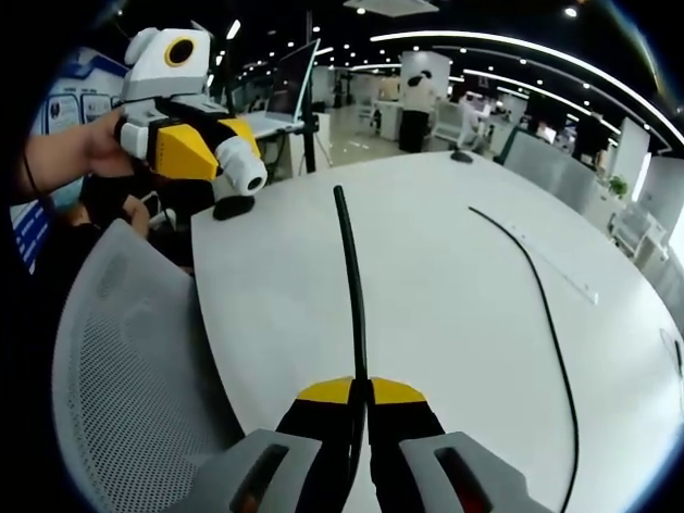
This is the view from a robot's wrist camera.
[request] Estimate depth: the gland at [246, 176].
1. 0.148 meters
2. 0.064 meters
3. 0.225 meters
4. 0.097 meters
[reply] 4.
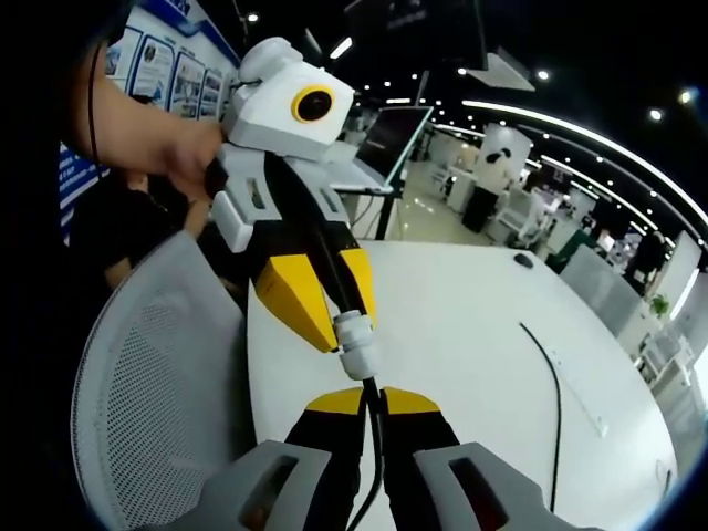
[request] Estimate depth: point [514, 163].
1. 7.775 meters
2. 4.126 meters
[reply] 2.
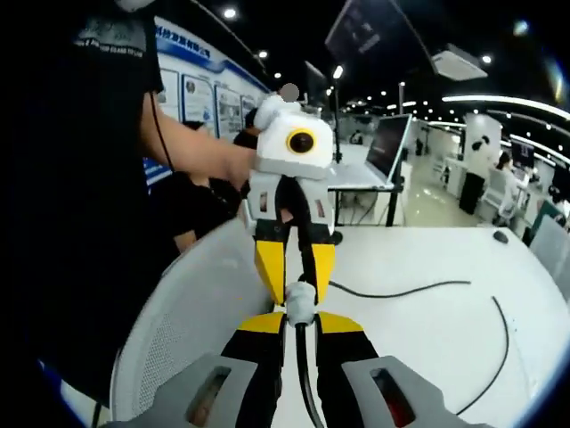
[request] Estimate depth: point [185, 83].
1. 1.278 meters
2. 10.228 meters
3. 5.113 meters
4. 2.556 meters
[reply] 1.
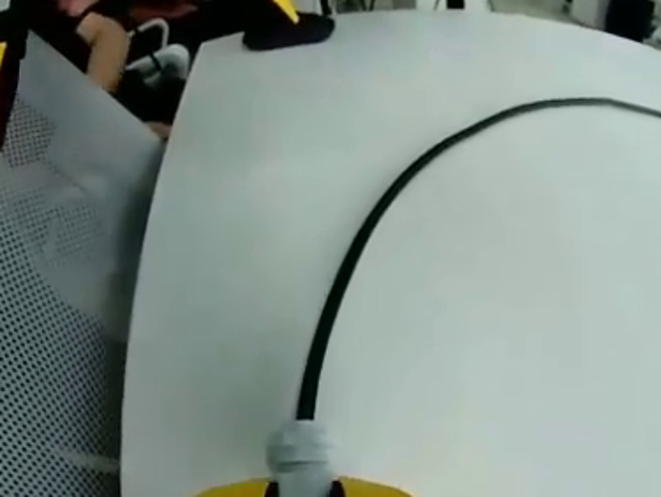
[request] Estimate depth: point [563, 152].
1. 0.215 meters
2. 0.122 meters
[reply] 1.
